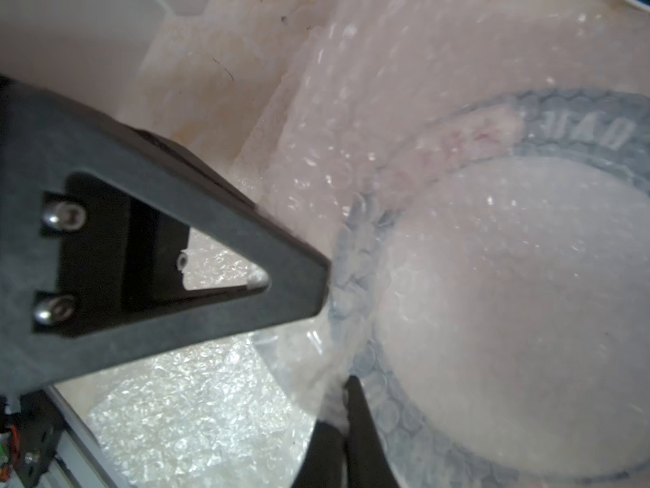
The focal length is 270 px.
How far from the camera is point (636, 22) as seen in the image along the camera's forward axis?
138 millimetres

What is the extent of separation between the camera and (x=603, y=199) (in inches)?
5.17

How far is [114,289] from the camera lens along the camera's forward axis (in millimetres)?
87

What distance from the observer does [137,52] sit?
370 millimetres

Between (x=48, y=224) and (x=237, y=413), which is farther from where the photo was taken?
(x=237, y=413)

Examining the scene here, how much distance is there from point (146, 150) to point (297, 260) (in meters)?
0.05

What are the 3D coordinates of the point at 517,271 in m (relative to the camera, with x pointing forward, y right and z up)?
(0.144, 0.104, -0.014)

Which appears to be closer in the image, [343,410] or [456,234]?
[343,410]

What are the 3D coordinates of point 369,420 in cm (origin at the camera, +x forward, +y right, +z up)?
(7.3, 1.2, -4.3)

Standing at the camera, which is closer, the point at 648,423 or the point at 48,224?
the point at 48,224

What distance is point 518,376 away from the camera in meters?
0.14

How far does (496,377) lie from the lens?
0.15 m

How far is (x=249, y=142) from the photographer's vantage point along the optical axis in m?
0.25

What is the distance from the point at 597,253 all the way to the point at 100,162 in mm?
201

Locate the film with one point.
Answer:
[533,316]

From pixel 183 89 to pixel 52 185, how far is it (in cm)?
30.2

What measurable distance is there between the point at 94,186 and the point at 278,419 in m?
0.18

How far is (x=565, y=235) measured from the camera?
0.447 ft
